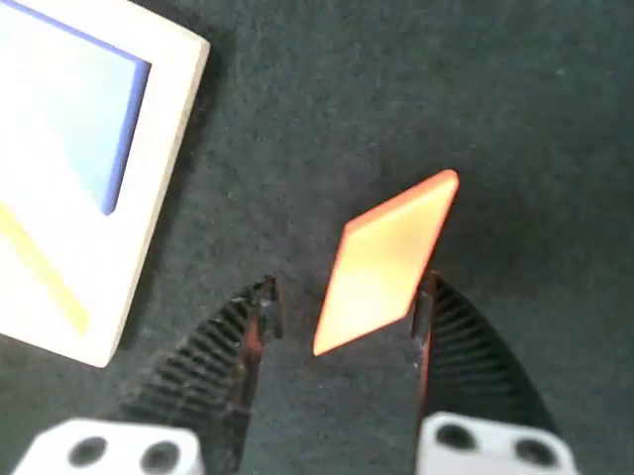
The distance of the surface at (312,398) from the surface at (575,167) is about 12.0cm.
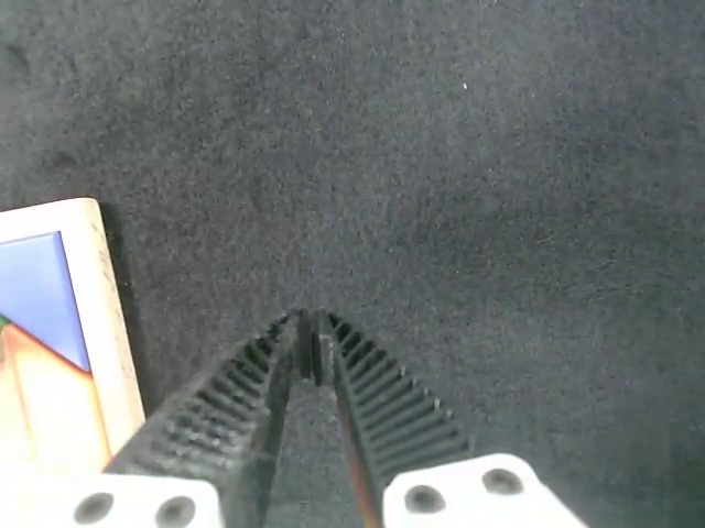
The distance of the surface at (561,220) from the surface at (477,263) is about 3.0cm.
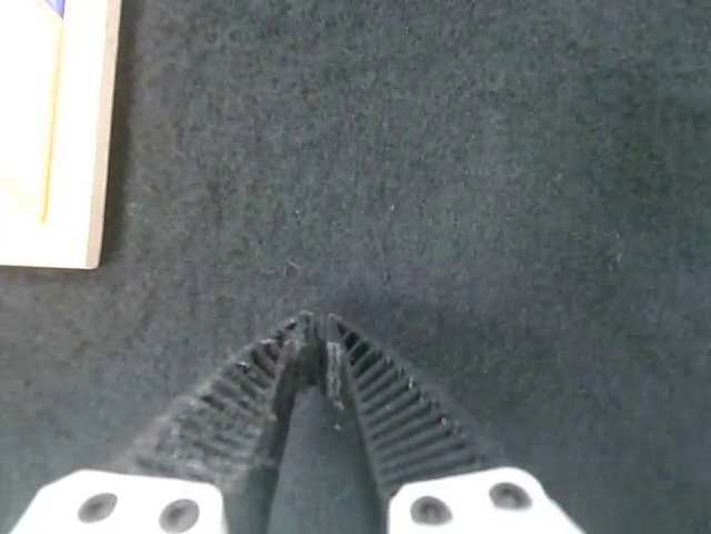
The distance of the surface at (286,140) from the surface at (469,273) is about 6.1cm.
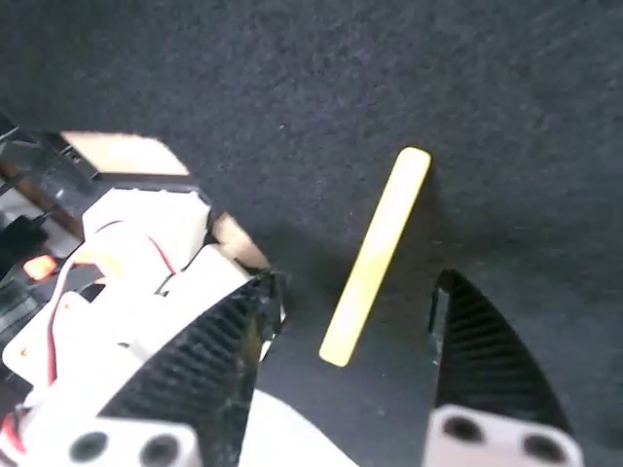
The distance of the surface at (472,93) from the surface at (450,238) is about 5.1cm.
